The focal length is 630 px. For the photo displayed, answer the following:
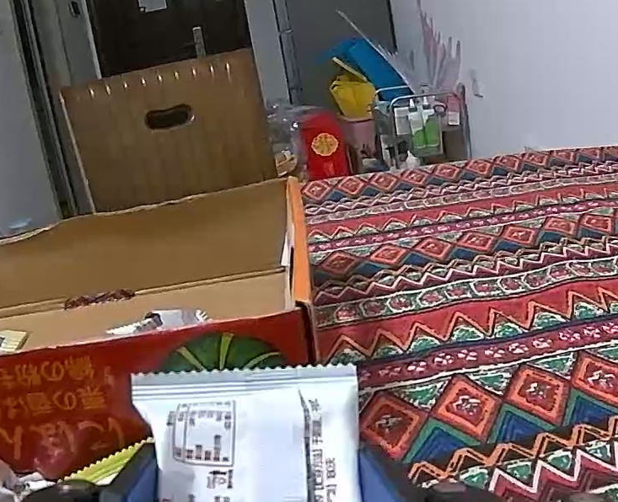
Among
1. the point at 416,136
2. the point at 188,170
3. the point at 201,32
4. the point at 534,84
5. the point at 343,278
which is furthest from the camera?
the point at 201,32

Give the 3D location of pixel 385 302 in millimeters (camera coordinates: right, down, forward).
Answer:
(48, 32, 391)

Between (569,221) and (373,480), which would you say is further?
(569,221)

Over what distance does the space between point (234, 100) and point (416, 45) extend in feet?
5.11

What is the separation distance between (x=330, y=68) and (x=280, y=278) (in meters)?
2.72

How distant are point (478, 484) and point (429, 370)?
0.09 meters

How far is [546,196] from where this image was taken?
559 millimetres

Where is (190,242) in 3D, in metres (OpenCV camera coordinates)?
(-0.087, -0.006, 0.455)

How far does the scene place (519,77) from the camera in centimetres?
150.5

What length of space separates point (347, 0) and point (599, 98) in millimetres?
2072

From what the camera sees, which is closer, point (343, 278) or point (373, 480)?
point (373, 480)

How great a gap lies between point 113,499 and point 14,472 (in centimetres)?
20.0

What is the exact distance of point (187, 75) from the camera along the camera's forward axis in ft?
3.99

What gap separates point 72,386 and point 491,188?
1.569 feet

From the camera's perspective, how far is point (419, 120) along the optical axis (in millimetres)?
1921

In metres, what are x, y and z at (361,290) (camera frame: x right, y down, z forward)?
(0.035, 0.026, 0.417)

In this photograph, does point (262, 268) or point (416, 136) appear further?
point (416, 136)

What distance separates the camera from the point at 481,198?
0.58 metres

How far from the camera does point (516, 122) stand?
159.6cm

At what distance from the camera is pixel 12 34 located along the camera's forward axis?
3.10 m

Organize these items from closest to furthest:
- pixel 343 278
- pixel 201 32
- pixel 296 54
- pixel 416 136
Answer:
1. pixel 343 278
2. pixel 416 136
3. pixel 296 54
4. pixel 201 32

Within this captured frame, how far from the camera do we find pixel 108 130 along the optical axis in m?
1.17

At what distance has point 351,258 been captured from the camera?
47.4cm
